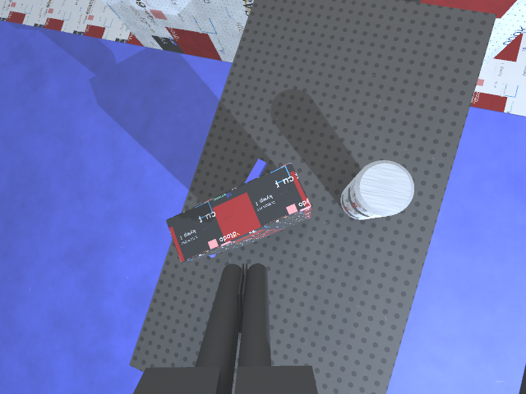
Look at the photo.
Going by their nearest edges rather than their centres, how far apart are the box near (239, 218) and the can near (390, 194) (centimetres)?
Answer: 4.5
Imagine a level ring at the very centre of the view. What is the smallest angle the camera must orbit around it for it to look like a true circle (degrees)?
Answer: 12
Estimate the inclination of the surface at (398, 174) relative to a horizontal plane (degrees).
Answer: 0
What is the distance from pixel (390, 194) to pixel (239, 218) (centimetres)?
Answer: 14.7
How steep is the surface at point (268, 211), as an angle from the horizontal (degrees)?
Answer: 0
